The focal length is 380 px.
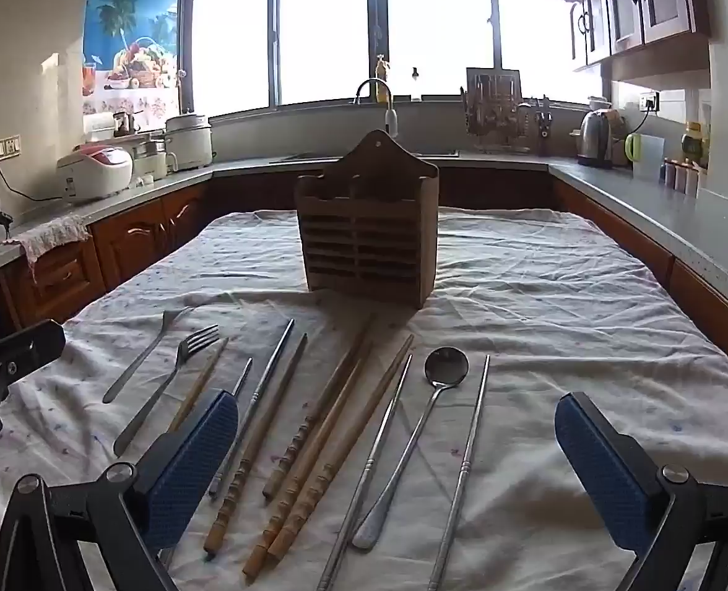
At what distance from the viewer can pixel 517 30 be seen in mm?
1602

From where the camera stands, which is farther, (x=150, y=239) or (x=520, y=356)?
(x=150, y=239)

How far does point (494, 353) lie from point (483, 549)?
0.617ft

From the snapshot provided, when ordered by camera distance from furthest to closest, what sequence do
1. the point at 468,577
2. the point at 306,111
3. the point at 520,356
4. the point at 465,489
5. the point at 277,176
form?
the point at 306,111 → the point at 277,176 → the point at 520,356 → the point at 465,489 → the point at 468,577

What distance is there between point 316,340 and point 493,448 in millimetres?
197

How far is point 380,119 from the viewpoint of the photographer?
1843mm

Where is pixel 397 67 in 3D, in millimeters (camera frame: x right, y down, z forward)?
(162, -1252, 1822)

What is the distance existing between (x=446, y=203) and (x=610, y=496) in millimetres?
1411

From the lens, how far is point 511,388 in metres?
0.273

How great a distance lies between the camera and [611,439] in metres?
0.073

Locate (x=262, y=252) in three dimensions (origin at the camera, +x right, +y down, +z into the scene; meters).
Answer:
(-0.164, -0.068, 0.601)

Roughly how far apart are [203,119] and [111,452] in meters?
1.996

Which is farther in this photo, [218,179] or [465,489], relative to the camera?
[218,179]

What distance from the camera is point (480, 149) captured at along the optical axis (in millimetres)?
1653

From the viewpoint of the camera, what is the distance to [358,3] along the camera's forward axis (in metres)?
1.740

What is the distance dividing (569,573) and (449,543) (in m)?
0.066

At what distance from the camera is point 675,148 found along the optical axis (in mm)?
1022

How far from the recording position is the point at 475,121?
1566mm

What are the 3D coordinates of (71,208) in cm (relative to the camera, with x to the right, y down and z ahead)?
(-114.1, -31.6, 112.6)

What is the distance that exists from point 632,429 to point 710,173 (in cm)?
88.9

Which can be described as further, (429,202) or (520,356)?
(429,202)

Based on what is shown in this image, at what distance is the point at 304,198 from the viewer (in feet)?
1.341

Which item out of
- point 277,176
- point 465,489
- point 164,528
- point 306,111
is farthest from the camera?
point 306,111
